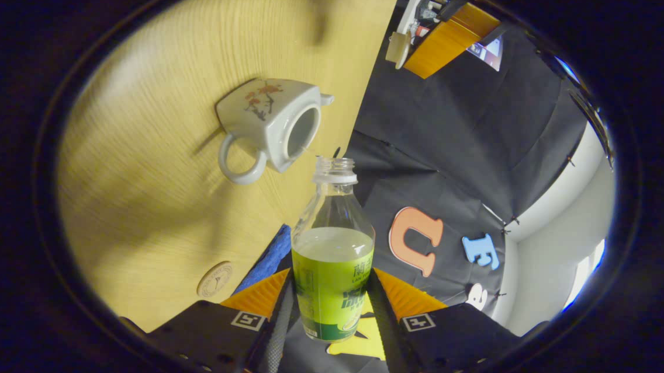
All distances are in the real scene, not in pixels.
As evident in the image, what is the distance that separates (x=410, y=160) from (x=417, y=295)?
1.085 metres

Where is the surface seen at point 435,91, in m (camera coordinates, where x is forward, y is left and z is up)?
(0.720, -0.514, 0.545)

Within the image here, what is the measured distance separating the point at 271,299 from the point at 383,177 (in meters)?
0.905

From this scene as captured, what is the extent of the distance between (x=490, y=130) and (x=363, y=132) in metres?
0.790

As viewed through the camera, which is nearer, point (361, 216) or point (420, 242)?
point (361, 216)

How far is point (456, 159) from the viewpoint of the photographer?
966 mm

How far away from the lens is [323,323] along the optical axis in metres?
0.112

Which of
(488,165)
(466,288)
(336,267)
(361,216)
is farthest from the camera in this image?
(488,165)

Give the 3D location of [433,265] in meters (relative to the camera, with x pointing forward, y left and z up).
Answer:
(0.725, -0.481, -0.425)

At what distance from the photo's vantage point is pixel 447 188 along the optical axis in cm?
103.3

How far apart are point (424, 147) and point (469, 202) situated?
22.27 inches

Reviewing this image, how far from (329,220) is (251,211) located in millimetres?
245

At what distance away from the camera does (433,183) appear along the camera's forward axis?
3.312 ft

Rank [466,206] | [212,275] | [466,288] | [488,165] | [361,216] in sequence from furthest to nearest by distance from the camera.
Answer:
[466,206] > [488,165] > [466,288] > [212,275] > [361,216]

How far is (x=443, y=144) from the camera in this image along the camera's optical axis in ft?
3.059

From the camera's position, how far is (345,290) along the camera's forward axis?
0.108 m

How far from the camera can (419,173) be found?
102.9cm

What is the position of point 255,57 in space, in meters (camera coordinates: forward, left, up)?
(0.128, 0.075, 0.142)

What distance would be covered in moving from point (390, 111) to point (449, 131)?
0.357m

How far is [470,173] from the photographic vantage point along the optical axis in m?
0.988

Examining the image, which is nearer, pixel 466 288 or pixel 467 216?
pixel 466 288

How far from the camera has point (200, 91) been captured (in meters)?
0.103

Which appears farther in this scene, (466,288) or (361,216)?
(466,288)
